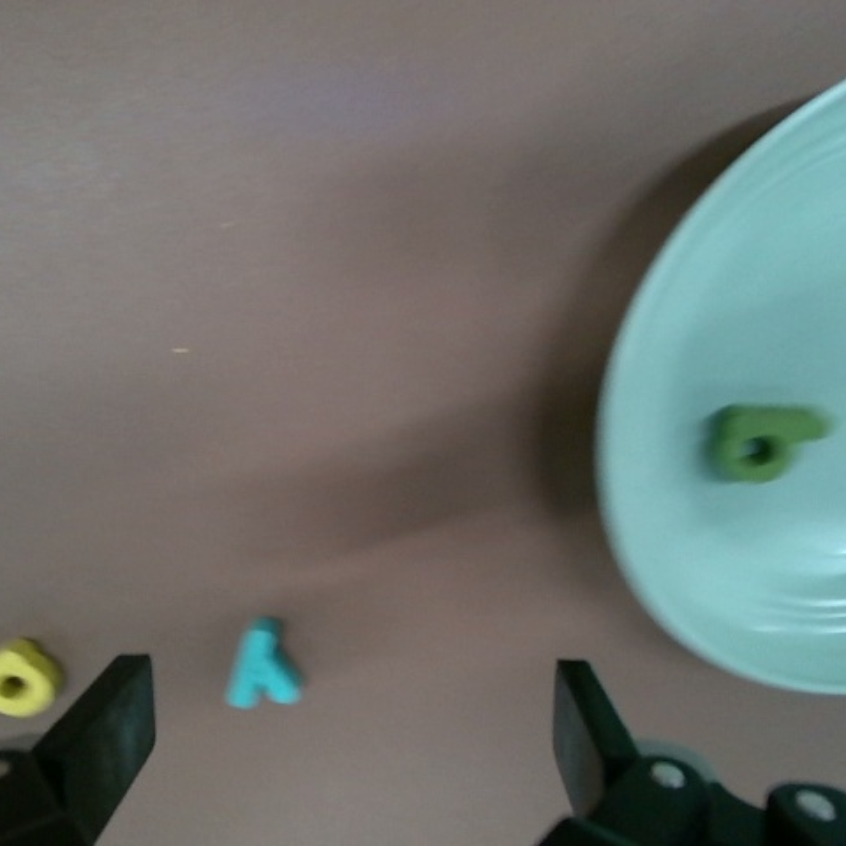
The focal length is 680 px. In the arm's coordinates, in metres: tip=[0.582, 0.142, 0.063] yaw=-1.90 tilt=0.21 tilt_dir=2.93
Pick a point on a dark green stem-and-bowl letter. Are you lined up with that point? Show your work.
Dark green stem-and-bowl letter: pixel (758, 441)
Where the gripper would land: (364, 538)
Offset right in the picture ≈ 0.126 m
Offset up in the picture ≈ 0.034 m
Picture right, in the arm's axes = (cos(yaw), sin(yaw)) = (cos(-1.90), sin(-1.90)) = (-0.323, -0.946)
Picture up, in the arm's axes = (-sin(yaw), cos(yaw)) = (0.946, -0.323)
Move = offset right * picture right + offset up * picture up = 0.126 * (-0.323, -0.946) + 0.034 * (0.946, -0.323) = (-0.009, -0.130) m
New position = tip + move = (0.582, 0.142) + (-0.009, -0.130) = (0.573, 0.012) m
Distance to move = sqrt((-0.009)^2 + (-0.130)^2) = 0.130 m
Lined up (within 0.02 m)? 0.130 >= 0.02, so no
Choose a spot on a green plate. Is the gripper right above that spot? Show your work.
Green plate: pixel (823, 580)
Where the gripper would land: (364, 538)
Offset right in the picture ≈ 0.159 m
Offset up in the picture ≈ -0.019 m
Picture right, in the arm's axes = (cos(yaw), sin(yaw)) = (cos(-1.90), sin(-1.90)) = (-0.323, -0.946)
Picture up, in the arm's axes = (-sin(yaw), cos(yaw)) = (0.946, -0.323)
Move = offset right * picture right + offset up * picture up = 0.159 * (-0.323, -0.946) + (-0.019) * (0.946, -0.323) = (-0.069, -0.144) m
New position = tip + move = (0.582, 0.142) + (-0.069, -0.144) = (0.513, -0.002) m
Distance to move = sqrt((-0.069)^2 + (-0.144)^2) = 0.160 m
Lined up (within 0.02 m)? 0.160 >= 0.02, so no
